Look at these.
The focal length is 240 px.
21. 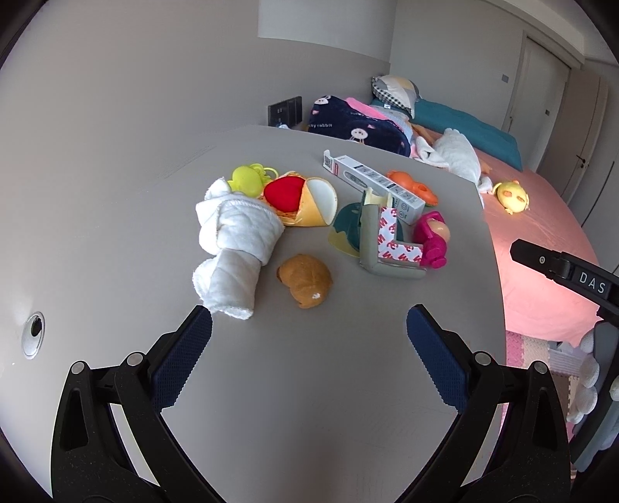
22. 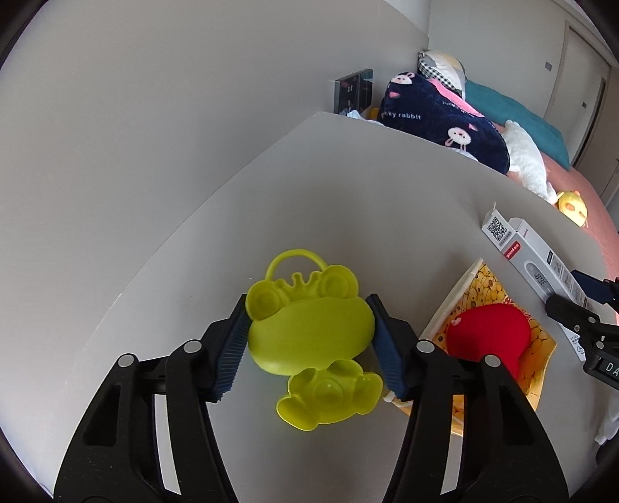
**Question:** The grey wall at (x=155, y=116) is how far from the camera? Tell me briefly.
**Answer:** About 0.105 metres.

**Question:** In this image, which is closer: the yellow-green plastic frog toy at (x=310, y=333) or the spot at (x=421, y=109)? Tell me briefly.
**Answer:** The yellow-green plastic frog toy at (x=310, y=333) is closer.

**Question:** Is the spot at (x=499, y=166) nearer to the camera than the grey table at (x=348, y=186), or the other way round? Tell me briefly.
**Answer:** The nearer one is the grey table at (x=348, y=186).

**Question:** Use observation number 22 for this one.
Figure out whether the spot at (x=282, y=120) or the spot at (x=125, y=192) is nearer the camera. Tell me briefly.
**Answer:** Pretty sure it's the spot at (x=125, y=192).

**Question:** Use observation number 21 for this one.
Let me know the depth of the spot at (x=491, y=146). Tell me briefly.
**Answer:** 1.370 metres.

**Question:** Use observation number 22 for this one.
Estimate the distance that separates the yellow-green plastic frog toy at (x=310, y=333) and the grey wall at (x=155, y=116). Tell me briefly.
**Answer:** Around 0.148 metres.

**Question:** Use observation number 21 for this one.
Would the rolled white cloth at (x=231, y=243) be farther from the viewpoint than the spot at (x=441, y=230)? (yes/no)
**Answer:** No.

